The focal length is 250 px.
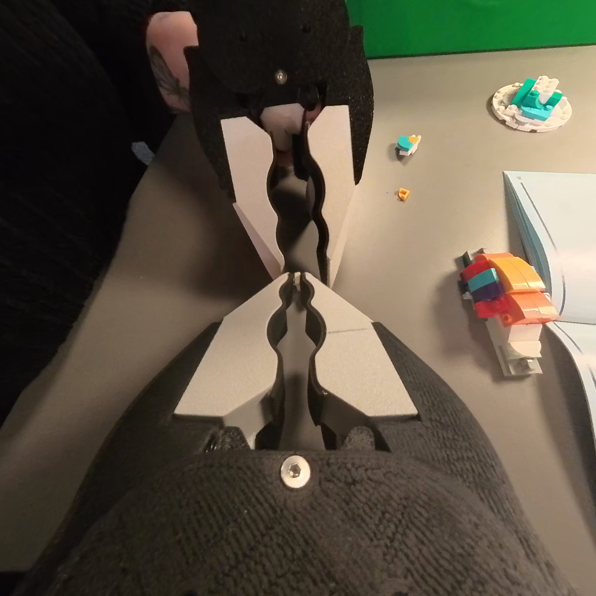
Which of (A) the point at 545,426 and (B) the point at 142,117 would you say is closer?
(A) the point at 545,426

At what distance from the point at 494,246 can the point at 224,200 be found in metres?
0.206

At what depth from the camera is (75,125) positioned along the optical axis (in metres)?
0.165

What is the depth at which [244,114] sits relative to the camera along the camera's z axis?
0.130 metres

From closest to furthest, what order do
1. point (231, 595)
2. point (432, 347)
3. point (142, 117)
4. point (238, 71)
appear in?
point (231, 595)
point (238, 71)
point (432, 347)
point (142, 117)

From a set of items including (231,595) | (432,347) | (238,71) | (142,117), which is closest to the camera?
(231,595)

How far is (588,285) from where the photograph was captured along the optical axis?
148mm

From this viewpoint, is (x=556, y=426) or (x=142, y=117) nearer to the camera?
(x=556, y=426)

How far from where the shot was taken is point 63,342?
167 mm

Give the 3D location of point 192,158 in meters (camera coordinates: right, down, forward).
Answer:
(-0.097, -0.129, 0.230)

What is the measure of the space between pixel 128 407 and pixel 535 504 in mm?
217

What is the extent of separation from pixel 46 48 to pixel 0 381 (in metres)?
0.195

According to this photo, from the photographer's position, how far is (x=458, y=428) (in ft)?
0.201

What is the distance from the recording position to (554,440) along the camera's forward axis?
12.9 centimetres

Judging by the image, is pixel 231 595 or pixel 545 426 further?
pixel 545 426

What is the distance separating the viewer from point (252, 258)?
184mm

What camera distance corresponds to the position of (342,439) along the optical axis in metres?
0.078

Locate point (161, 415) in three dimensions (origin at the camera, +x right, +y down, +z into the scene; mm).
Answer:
(-35, 30, 65)

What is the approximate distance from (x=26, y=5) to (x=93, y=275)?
152 mm

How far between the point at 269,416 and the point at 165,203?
0.206 metres

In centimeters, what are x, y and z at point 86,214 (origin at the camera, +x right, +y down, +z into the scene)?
(-14.9, -5.9, 17.6)

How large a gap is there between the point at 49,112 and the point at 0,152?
0.044 metres

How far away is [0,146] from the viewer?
127mm
